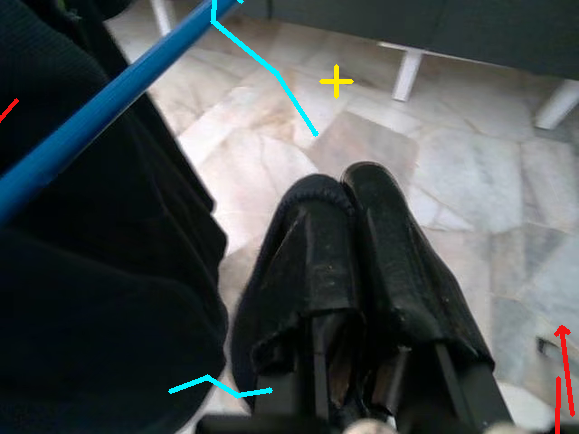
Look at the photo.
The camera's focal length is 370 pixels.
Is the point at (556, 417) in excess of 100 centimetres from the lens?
nope

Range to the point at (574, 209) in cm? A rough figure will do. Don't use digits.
eighty-nine centimetres

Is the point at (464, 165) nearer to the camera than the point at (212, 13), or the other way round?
the point at (212, 13)

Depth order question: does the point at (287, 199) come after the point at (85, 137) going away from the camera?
nope

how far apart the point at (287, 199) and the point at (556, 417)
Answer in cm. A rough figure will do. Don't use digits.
eighty-five centimetres

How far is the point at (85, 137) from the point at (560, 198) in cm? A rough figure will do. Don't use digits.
one hundred nine centimetres

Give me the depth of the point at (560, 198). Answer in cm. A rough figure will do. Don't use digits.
ninety-one centimetres

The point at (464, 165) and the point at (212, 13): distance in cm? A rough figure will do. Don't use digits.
ninety-six centimetres

